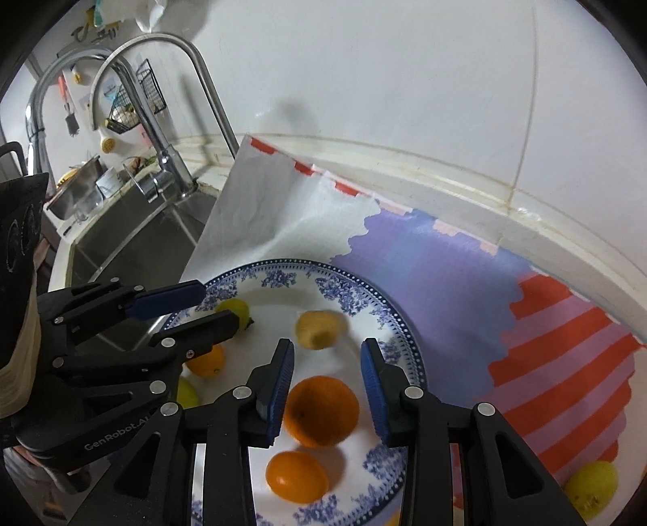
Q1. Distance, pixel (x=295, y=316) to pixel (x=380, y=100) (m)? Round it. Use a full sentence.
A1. As the crow flies, pixel (x=295, y=316) to pixel (x=380, y=100) is 0.19 m.

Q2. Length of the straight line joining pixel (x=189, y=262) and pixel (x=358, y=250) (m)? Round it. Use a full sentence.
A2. distance from pixel (x=189, y=262) to pixel (x=358, y=250) is roughly 0.17 m

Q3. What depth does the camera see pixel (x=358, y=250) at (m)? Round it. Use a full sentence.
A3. The camera sees pixel (x=358, y=250) at a depth of 0.22 m.

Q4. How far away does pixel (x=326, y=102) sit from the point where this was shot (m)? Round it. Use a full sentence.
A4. In camera coordinates, pixel (x=326, y=102) has a depth of 0.20 m.

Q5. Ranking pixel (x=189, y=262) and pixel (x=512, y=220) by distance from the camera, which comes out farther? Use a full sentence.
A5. From the camera's viewpoint, the farther of pixel (x=189, y=262) and pixel (x=512, y=220) is pixel (x=189, y=262).

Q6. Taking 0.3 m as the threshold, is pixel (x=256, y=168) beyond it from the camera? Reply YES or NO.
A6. NO

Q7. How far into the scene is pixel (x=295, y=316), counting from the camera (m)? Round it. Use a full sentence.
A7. Pixel (x=295, y=316) has a depth from the camera of 0.18 m.

